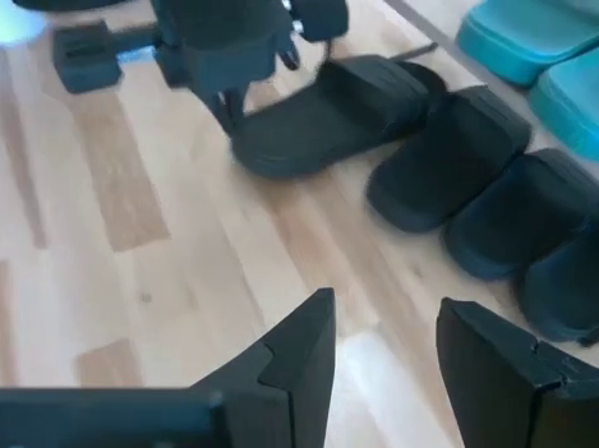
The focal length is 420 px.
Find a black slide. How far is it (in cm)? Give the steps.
Pixel: (454, 158)
Edges: (419, 134), (478, 192)
Span in the image = √((478 − 419)² + (192 − 134)²) = 83 px
Physical span ≈ 8.8 cm
Distance = focal length × physical span / span in the image = 420 × 8.8 / 83 = 44.5 cm
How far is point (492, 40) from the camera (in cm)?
28.2
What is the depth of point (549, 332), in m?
0.350
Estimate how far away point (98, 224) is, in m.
0.355
